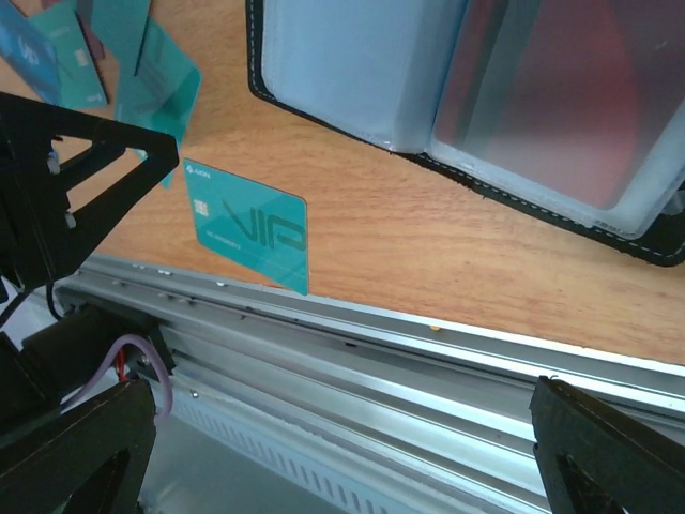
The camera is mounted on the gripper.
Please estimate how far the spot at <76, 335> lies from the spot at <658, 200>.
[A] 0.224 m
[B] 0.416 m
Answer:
[B]
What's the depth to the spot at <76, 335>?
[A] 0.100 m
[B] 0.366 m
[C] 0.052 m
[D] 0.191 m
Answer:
[B]
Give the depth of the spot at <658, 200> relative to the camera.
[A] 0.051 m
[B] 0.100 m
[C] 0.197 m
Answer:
[B]
